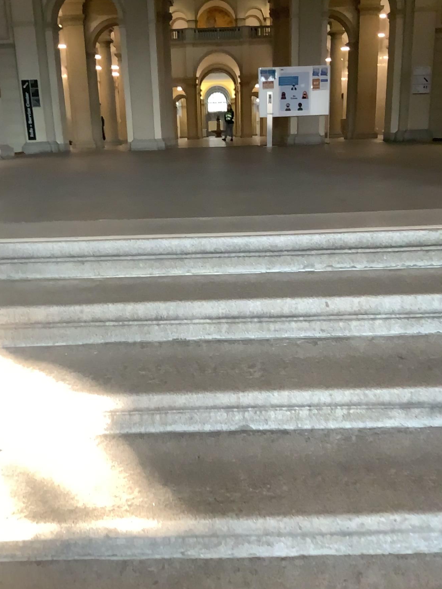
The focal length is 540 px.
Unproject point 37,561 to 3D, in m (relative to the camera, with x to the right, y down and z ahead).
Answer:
(-0.42, 0.62, 1.25)

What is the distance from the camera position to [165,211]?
249cm

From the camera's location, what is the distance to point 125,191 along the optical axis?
3253 mm

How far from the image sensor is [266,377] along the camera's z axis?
1.49 metres

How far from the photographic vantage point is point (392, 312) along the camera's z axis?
171 cm

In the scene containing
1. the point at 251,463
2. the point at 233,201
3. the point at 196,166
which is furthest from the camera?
the point at 196,166

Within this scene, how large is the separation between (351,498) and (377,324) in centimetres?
63

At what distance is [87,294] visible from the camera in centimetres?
175

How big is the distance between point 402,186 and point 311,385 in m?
2.03

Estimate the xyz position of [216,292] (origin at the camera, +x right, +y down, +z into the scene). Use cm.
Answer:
(-2, -1, 177)

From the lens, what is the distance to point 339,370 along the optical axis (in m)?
1.52

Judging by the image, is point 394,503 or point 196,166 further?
point 196,166

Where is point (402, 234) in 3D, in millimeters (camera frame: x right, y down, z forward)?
(655, -217, 1946)

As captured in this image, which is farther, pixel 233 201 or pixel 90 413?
pixel 233 201

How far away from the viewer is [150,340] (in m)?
1.72

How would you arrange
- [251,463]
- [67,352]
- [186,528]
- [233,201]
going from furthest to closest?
[233,201] > [67,352] > [251,463] > [186,528]

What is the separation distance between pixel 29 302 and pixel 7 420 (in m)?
0.40

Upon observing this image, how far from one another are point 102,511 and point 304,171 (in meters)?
3.25

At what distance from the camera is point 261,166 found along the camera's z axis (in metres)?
4.43

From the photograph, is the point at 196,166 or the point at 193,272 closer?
the point at 193,272

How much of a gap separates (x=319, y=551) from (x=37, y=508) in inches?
25.5

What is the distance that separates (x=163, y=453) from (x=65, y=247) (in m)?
0.89

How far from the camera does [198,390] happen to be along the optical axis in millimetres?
1445
